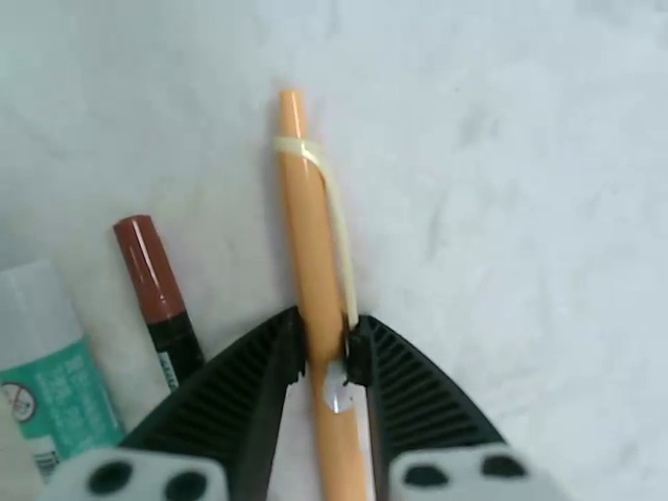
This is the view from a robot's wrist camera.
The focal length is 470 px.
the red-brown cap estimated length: 3 centimeters
